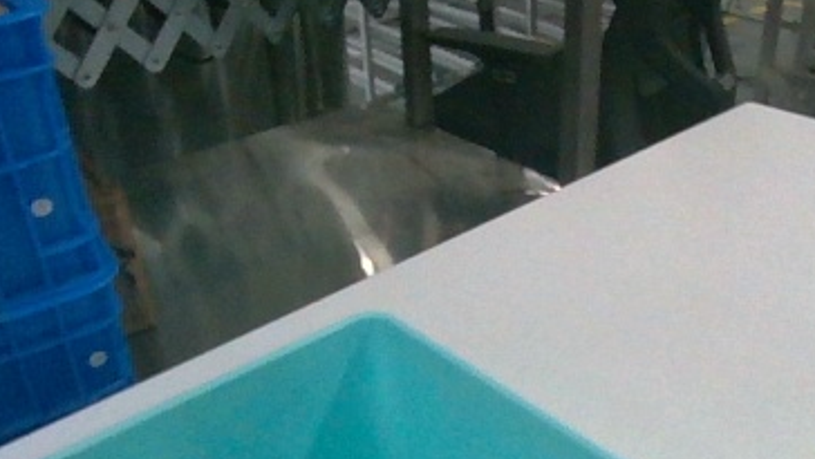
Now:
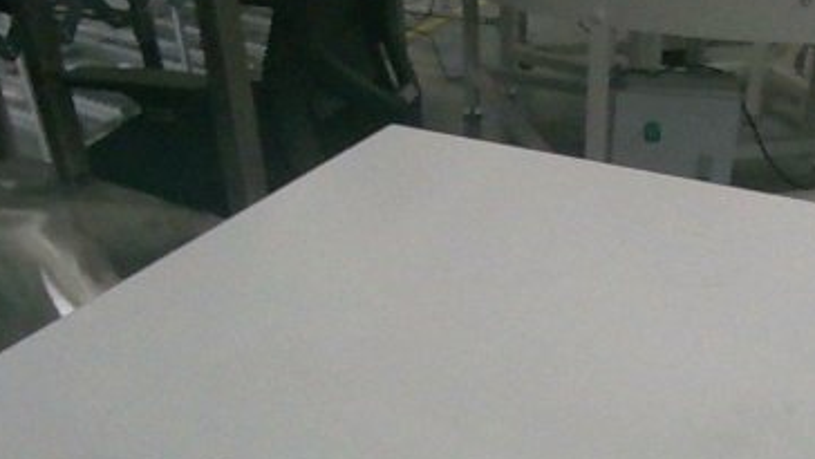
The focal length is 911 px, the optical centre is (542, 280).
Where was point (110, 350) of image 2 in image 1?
[523, 256]
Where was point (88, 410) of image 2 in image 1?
[512, 300]
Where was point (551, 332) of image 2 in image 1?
out of view
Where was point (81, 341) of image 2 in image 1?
[498, 245]
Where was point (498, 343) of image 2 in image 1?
out of view
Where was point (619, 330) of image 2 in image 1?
out of view
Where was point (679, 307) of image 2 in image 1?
out of view
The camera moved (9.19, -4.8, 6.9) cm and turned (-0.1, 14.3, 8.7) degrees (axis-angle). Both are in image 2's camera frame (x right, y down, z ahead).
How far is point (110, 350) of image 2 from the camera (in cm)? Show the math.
Match in image 1: (523, 256)
Lens distortion: small
Corrected for the turn = (523, 256) rotated by (0.1, -14.3, -8.7) degrees = (287, 274)
Disparity in x = 287 - 110 = 177 px
Pixels from centre = 287 - 542 = -255 px
Depth = (focal length × move right - pixels from centre × move ahead) / disparity = (911 × 9.19 - (-255) × 6.9) / 177 = (8372.09 - (-1759.5)) / 177 = 10131.59 / 177 = 57.2 cm
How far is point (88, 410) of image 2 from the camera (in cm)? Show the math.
Match in image 1: (512, 300)
Lens distortion: small
Corrected for the turn = (512, 300) rotated by (0.1, -14.3, -8.7) degrees = (282, 321)
Disparity in x = 282 - 88 = 194 px
Pixels from centre = 282 - 542 = -260 px
Depth = (focal length × move right - pixels from centre × move ahead) / disparity = (911 × 9.19 - (-260) × 6.9) / 194 = (8372.09 - (-1794)) / 194 = 10166.09 / 194 = 52.4 cm
